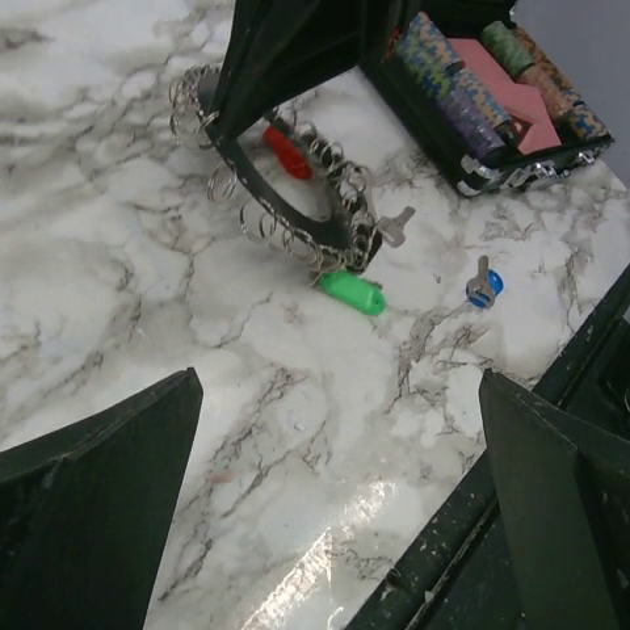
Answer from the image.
Suppose a light puff of air blows the red key at x=292, y=158 slightly toward the camera's left. Do the red key at x=292, y=158 and the silver key at x=390, y=226 end up further apart or closer together?
further apart

Which is horizontally closer to the image's left edge, the silver key at x=390, y=226 or the red key at x=292, y=158?
the red key

